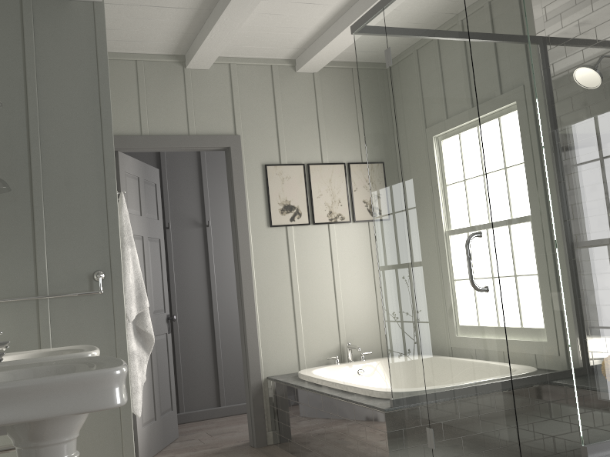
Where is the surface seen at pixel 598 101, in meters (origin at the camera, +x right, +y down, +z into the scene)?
(1.01, -0.44, 2.37)

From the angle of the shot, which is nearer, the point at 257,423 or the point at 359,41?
the point at 359,41

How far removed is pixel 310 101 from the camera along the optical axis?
203 inches

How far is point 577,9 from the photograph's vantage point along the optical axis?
2.38 meters

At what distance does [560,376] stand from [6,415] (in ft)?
5.51

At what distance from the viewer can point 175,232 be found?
5979 millimetres

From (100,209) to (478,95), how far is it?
1.99 meters

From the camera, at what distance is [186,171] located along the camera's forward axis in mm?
6076

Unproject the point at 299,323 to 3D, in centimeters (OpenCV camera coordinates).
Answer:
(-4, 68, 492)

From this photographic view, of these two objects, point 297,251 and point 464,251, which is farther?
point 297,251

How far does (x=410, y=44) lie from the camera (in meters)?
2.95

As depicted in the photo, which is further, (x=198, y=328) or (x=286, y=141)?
(x=198, y=328)

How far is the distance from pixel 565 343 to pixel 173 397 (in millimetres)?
3640

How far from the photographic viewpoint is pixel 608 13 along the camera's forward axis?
95.8 inches

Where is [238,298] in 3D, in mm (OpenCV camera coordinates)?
(-475, 501, 4842)

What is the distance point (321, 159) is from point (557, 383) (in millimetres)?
3140

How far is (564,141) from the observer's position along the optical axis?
2.29 meters

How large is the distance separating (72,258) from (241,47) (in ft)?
6.90

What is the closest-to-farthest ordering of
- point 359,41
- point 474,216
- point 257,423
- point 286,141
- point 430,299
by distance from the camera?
point 474,216, point 430,299, point 359,41, point 257,423, point 286,141

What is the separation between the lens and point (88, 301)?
3.42 meters

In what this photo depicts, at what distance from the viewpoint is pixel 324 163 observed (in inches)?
202

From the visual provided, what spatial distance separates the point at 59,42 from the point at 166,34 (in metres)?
1.02

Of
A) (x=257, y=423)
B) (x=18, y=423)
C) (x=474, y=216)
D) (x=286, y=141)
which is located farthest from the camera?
(x=286, y=141)
